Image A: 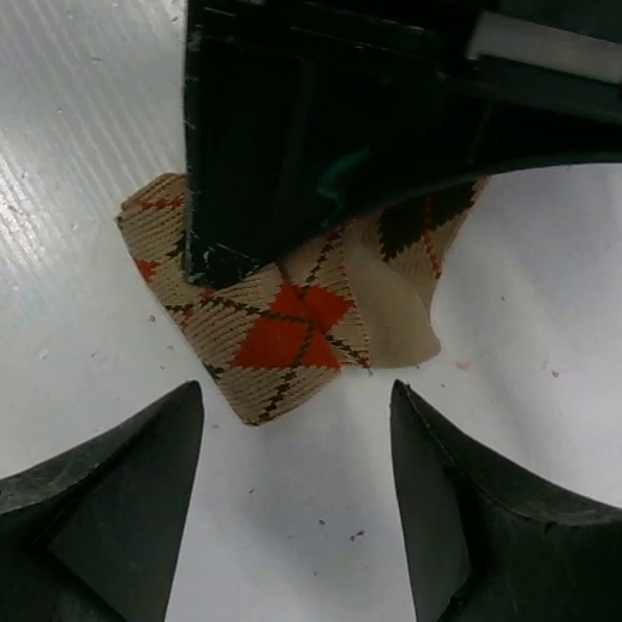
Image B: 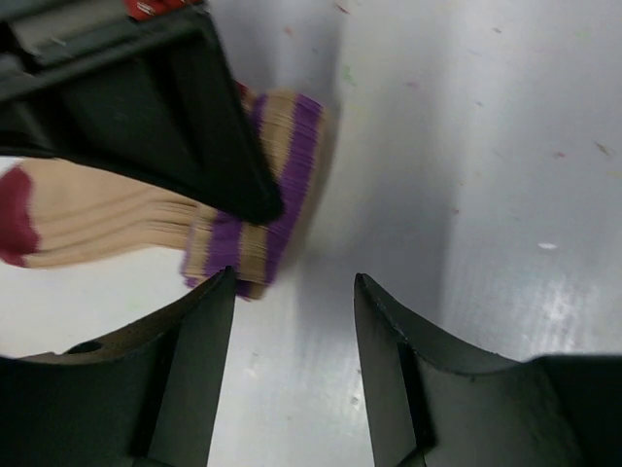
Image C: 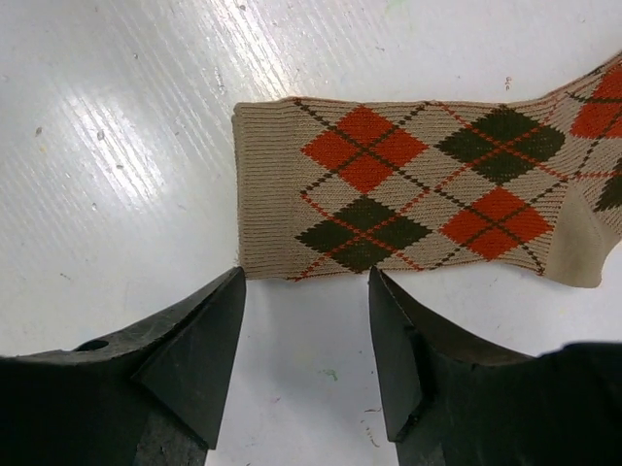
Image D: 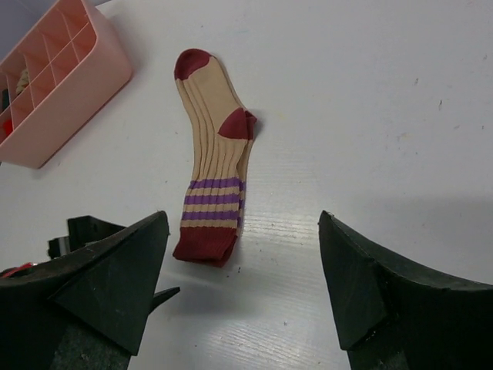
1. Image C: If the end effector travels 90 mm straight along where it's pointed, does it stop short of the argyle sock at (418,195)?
No.
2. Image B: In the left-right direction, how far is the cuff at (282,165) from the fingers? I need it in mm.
6 mm left or so.
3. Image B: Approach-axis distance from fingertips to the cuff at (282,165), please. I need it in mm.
That'd be 37 mm.
